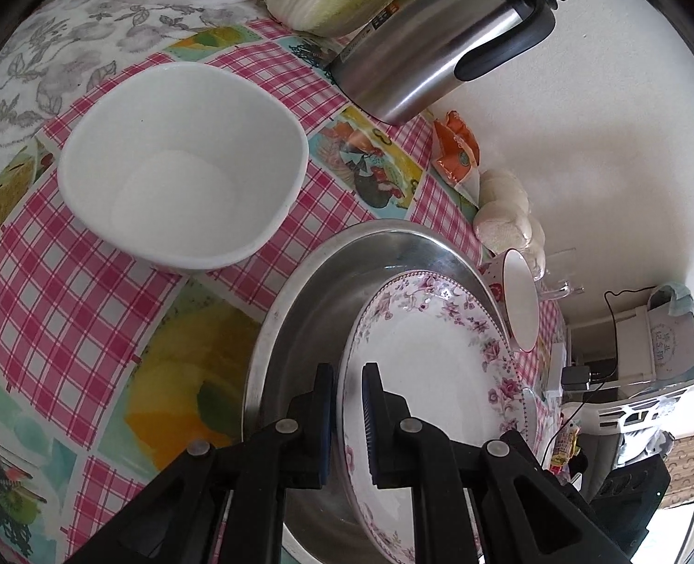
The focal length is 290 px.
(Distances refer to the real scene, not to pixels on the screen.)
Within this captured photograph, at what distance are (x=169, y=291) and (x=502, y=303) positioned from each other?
0.259 metres

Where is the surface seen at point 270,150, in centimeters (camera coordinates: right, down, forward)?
(-4.1, -7.2, 13.9)

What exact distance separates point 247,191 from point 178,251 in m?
0.054

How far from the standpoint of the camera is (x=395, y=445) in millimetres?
71

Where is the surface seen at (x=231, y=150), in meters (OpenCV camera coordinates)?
(-0.069, -0.081, 0.150)

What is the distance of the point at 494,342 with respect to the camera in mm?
199

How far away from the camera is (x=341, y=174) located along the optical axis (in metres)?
0.227

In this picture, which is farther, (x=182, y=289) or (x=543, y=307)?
(x=543, y=307)

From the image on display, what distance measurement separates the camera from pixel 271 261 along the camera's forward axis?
0.572 feet

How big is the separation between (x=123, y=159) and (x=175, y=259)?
0.094 meters

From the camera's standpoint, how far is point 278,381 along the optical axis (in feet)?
0.377

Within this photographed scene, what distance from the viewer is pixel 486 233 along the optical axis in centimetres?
33.6

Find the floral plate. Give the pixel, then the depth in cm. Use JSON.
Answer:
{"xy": [434, 346], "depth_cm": 18.0}

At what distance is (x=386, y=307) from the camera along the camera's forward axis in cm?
14.8

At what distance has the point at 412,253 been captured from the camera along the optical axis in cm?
18.1

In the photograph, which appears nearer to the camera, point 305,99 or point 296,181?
point 296,181

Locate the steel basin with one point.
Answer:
[300,314]

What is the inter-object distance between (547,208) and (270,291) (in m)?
0.585

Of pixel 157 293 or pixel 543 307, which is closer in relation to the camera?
pixel 157 293
